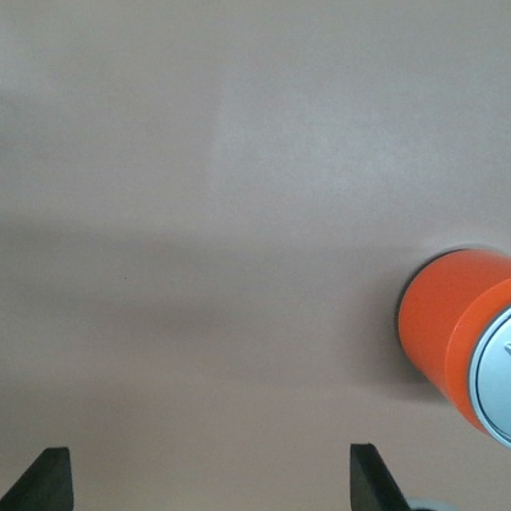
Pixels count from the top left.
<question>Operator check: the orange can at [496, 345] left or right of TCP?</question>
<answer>Right</answer>
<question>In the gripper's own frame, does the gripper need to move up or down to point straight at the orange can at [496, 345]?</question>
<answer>Down</answer>
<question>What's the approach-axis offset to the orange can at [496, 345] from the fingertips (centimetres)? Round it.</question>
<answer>26 cm</answer>
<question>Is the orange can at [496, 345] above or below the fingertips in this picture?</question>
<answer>Above</answer>
